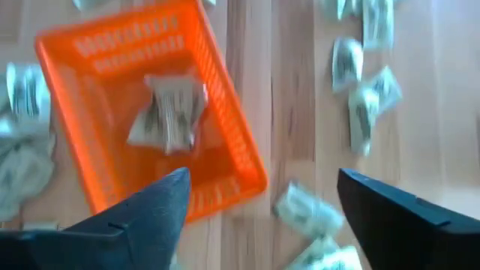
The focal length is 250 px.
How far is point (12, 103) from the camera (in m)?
0.198
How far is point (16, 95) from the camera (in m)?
0.200
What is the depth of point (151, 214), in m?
0.071
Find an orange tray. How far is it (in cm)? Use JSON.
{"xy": [99, 55], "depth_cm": 19.1}
